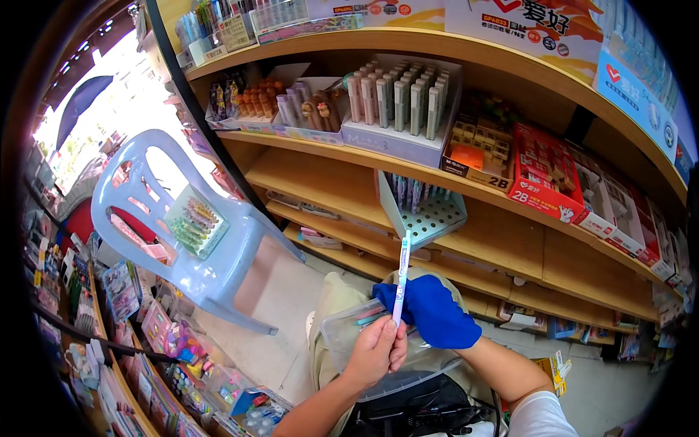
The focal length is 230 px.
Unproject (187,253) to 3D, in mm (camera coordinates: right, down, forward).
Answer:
(-655, 127, 639)

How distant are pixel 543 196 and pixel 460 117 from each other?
0.20 meters

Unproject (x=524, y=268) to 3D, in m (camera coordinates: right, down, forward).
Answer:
(0.367, 0.112, 0.403)

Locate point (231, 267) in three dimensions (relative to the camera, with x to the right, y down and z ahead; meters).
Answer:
(-0.384, 0.141, 0.565)

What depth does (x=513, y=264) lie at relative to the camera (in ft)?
1.35

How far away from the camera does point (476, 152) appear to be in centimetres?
29.7

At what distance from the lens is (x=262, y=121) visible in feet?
1.35

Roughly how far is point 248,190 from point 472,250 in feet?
2.62

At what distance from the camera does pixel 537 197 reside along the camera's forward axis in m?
0.24

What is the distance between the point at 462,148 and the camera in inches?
11.80

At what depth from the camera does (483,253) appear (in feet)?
1.45

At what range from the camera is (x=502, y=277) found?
22.48 inches

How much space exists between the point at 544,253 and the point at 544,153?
300mm

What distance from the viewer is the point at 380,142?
32.2cm

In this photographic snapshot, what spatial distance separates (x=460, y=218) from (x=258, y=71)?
611mm

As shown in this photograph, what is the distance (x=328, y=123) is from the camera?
360 mm

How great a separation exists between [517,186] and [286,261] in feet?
3.41
